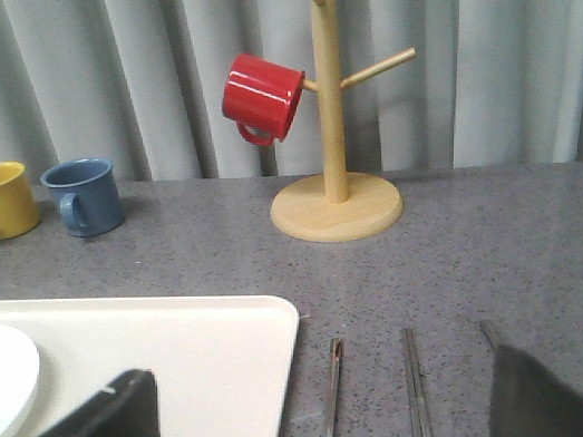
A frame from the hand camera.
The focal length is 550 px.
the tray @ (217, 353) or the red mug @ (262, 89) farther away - The red mug.
